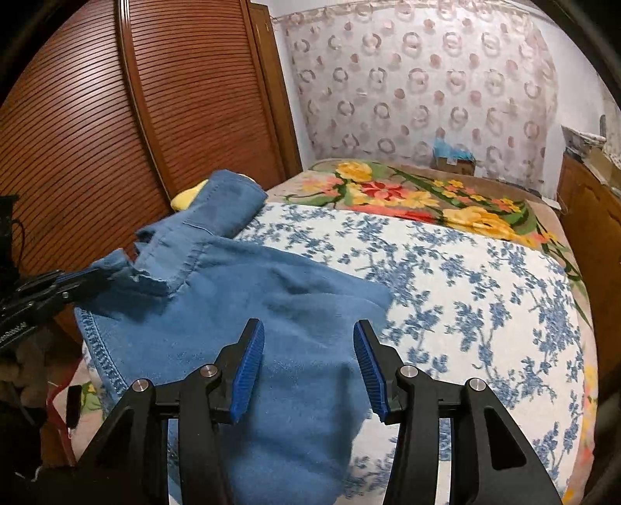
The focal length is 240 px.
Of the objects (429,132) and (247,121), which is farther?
(429,132)

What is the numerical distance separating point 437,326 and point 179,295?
0.27 m

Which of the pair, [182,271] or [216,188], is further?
[216,188]

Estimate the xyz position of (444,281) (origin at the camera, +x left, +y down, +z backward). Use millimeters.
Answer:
(-158, 19, -246)

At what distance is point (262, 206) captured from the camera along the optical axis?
44.7 centimetres

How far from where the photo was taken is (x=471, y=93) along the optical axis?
107.1 centimetres

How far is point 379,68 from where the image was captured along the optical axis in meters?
1.30

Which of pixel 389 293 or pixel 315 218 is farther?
pixel 315 218

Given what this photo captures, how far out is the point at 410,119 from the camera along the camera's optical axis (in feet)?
4.83

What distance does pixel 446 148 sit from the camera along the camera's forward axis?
55.33 inches

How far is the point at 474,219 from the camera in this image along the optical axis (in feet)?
2.45

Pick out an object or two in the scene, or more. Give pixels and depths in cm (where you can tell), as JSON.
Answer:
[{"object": "blue-flowered white cover", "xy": [466, 280], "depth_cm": 24.0}, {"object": "wooden slatted wardrobe", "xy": [97, 117]}]

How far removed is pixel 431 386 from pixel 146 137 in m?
0.96

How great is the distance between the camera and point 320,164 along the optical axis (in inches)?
51.24

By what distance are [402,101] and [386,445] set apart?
1.99m

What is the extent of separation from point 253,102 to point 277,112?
0.594 feet

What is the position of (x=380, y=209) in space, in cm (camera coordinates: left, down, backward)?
(-28.1, -22.0, -89.1)

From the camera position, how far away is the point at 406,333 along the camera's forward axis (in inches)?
8.31
